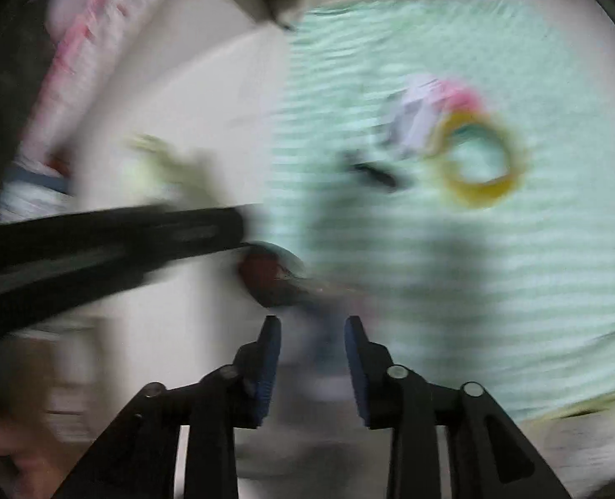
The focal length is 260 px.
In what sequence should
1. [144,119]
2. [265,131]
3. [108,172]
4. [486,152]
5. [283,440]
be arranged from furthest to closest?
[108,172], [144,119], [265,131], [283,440], [486,152]

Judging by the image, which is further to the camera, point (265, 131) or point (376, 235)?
point (265, 131)

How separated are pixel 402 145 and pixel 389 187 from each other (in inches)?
2.29

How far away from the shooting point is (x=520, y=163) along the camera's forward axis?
0.690ft

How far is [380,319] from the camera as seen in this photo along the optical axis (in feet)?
0.90

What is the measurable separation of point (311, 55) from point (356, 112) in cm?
17.5

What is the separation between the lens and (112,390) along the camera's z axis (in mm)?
597

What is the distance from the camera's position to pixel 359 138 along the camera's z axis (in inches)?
12.10

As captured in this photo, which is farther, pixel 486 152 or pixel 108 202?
pixel 108 202

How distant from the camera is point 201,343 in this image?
408 mm

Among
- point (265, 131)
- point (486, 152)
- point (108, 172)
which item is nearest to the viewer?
point (486, 152)

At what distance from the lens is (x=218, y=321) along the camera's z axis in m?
0.39

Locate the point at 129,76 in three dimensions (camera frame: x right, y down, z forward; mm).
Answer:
(-586, -577, 541)

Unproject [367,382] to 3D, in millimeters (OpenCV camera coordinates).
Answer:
(20, 45, 77)

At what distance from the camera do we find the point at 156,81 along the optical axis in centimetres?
60.8

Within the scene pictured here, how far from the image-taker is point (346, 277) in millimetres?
297

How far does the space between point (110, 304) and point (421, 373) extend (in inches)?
33.48

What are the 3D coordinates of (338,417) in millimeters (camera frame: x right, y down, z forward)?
(40, 223, 286)

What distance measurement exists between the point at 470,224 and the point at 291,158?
0.837 feet

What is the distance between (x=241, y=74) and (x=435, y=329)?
582 millimetres

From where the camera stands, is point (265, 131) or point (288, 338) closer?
point (288, 338)

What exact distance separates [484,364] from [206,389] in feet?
0.91

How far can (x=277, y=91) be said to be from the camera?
1.275 ft
